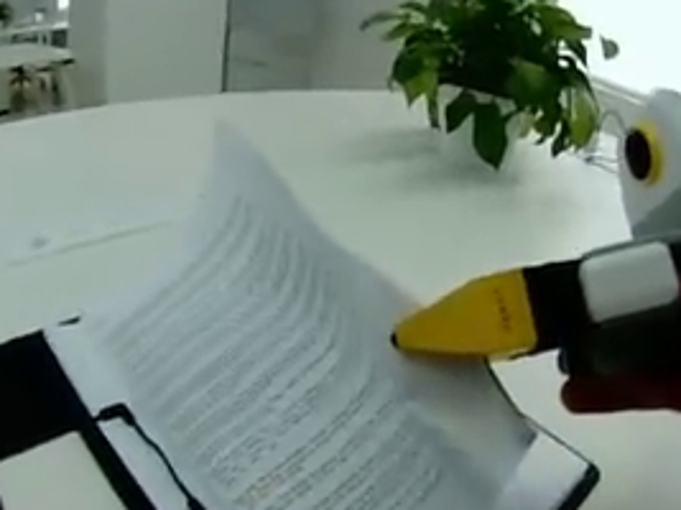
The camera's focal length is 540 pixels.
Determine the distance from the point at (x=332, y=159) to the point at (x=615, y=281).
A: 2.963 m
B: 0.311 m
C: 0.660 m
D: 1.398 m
C
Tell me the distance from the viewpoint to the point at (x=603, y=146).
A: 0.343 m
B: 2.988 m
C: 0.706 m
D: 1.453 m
D
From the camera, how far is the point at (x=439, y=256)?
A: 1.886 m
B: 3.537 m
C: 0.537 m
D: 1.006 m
C
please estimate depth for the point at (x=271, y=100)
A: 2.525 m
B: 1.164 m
B
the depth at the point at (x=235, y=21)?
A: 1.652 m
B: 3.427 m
B
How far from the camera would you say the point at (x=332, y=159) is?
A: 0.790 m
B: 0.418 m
A
